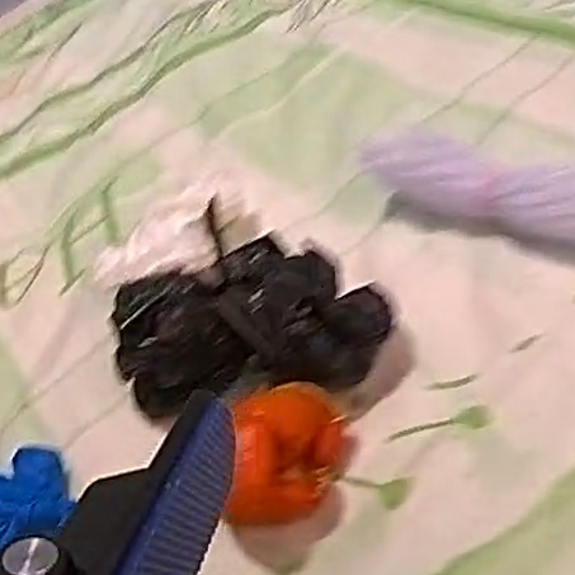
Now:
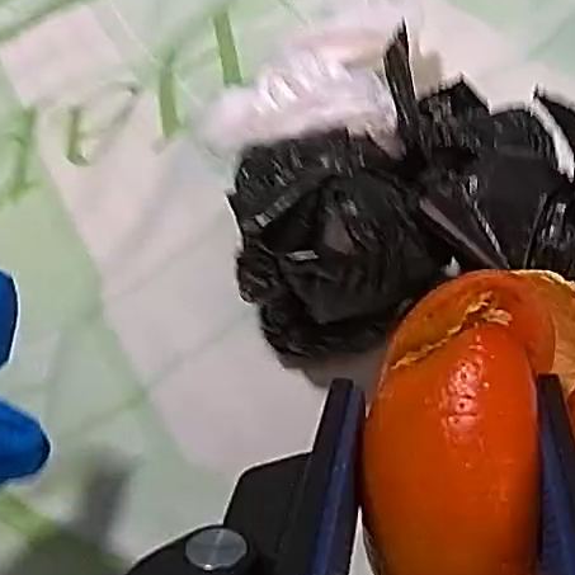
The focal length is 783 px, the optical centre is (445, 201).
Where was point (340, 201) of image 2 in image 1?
[171, 308]
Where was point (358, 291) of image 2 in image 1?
[184, 363]
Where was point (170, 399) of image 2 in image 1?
[77, 452]
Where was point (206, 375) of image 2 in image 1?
[100, 435]
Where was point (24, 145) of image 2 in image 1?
out of view
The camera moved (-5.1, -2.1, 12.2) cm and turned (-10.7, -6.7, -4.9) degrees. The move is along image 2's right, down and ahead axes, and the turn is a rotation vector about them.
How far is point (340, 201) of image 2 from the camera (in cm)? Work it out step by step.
Same point in image 1: (171, 308)
Lens distortion: too large to triangulate
Estimated depth ≈ 19.4 cm
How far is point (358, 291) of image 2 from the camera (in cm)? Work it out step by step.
Same point in image 1: (184, 363)
Lens distortion: too large to triangulate
Estimated depth ≈ 19.4 cm
